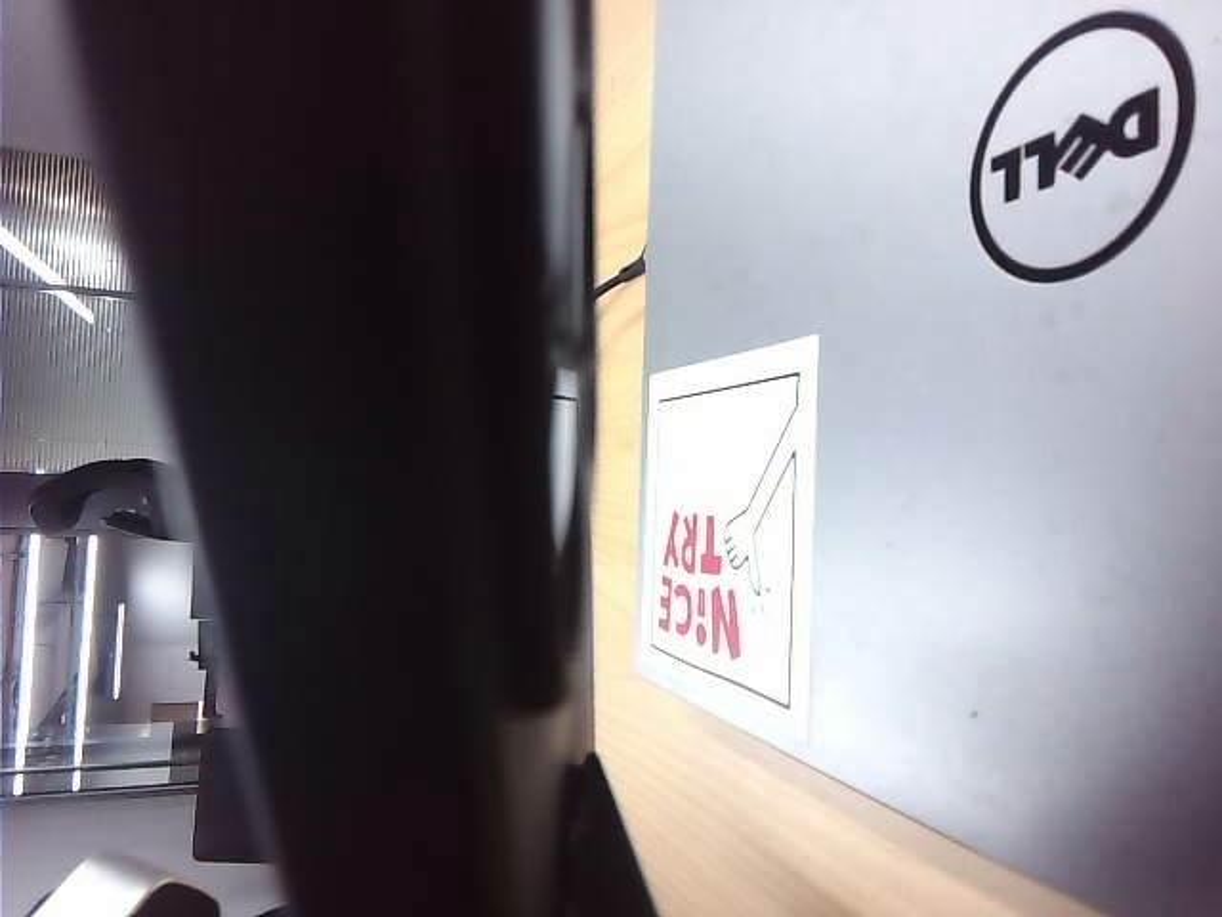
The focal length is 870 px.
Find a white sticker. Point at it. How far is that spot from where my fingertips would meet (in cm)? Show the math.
Where the fingertips would meet: at (540, 794), depth: about 9.6 cm
White sticker: at (728, 535), depth: about 22.6 cm
Ahead = object depth - fingertip depth = 22.6 - 9.6 = 13.0 cm
Right of the fingertips: about 3.7 cm
Down from the fingertips: about -1.6 cm
Straight-line distance = sqrt(ahead^2 + right^2 + down^2) = sqrt(13.0^2 + 3.7^2 + (-1.6)^2) = 13.6 cm
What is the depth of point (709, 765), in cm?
27.2
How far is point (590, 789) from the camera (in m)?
0.09
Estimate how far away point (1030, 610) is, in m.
0.14
